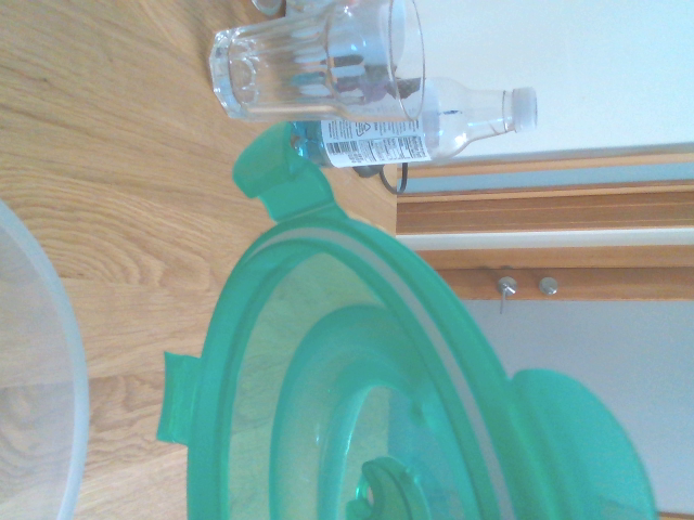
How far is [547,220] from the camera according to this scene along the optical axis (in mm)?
2271

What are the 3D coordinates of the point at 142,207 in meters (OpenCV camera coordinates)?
(-0.121, -0.027, 0.387)

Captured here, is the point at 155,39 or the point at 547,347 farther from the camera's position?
the point at 547,347

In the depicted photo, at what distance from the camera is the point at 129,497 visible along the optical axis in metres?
0.370

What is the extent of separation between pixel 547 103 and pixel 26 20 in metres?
0.806

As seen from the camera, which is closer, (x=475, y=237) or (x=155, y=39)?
(x=155, y=39)

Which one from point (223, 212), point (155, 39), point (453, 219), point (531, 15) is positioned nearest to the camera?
point (155, 39)

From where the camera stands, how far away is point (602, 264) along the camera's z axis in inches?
103.04

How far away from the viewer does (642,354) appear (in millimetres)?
2555

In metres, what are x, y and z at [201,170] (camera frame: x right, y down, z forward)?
(-0.099, -0.056, 0.444)

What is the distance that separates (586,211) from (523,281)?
0.552 metres

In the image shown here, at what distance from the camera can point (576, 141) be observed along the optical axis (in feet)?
3.581

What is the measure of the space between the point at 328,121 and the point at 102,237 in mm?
255

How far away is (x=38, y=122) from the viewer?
319mm

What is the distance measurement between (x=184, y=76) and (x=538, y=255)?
230.3 cm

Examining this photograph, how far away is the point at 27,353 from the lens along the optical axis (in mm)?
305

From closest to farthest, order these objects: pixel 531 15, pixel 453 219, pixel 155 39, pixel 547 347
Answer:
pixel 155 39 < pixel 531 15 < pixel 453 219 < pixel 547 347

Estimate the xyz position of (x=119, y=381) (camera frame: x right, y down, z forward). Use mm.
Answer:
(-126, 71, 365)

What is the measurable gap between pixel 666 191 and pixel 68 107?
216.2cm

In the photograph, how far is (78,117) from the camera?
13.48 inches

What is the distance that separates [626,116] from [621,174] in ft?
3.862

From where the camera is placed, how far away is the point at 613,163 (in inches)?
47.10

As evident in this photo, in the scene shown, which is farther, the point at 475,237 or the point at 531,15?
the point at 475,237
